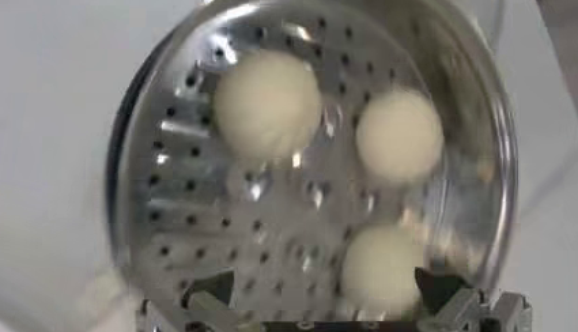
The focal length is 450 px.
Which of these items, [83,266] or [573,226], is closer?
[83,266]

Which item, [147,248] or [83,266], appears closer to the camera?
[147,248]

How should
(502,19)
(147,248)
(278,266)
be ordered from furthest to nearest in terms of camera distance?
(502,19) > (278,266) > (147,248)

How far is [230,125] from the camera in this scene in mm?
294

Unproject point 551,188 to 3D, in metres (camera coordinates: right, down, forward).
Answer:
(0.418, 0.036, 0.693)

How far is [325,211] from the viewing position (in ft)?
1.18

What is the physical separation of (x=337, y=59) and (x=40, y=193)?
0.28 m

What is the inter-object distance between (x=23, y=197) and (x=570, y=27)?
1347mm

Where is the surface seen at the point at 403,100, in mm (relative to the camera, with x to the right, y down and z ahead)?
(91, -52, 355)

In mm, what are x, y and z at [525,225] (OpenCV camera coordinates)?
(355, 89, 653)

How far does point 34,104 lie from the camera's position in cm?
40.0

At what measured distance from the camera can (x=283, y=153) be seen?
30.5cm

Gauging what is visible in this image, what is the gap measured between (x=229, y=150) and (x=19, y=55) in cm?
22.0

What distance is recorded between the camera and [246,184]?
330 millimetres

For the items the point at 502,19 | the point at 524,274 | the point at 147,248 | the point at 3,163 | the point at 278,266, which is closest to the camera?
the point at 147,248

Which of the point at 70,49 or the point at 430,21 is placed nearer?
the point at 430,21

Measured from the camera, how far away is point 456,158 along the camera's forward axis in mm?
394

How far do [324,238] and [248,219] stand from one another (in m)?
0.07

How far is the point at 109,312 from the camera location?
1.405 ft

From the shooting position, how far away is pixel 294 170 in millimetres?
347

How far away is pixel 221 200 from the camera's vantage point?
0.32 m

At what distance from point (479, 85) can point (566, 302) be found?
332 mm

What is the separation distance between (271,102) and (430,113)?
0.14 meters
